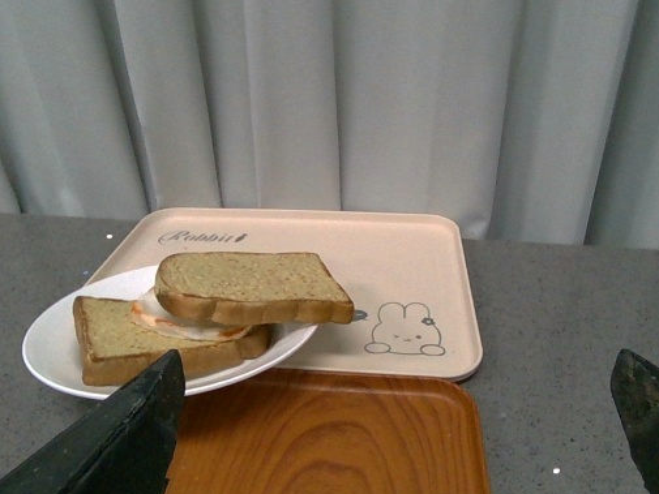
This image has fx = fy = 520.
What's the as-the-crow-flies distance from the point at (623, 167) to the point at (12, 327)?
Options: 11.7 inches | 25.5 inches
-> 25.5 inches
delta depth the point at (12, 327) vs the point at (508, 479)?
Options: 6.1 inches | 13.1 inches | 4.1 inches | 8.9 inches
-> 6.1 inches
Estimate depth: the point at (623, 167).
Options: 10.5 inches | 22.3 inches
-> 22.3 inches
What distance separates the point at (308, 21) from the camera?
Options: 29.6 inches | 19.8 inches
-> 19.8 inches
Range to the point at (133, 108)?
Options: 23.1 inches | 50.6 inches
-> 23.1 inches
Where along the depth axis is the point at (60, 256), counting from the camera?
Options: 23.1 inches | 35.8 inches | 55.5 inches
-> 23.1 inches
